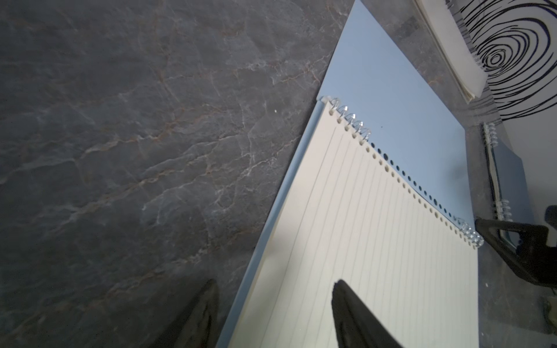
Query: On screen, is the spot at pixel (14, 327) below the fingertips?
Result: Yes.
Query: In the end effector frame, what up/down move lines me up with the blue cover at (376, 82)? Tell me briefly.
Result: Shift 7.7 centimeters up to line up.
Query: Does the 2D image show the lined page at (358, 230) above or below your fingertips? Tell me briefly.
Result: In the 2D image, the lined page at (358, 230) is above the fingertips.
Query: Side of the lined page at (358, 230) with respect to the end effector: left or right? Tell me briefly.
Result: Going by the photo, right.
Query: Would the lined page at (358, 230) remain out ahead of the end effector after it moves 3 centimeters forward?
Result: yes
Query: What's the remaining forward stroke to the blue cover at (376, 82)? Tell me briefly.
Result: That'd be 17.3 centimeters.
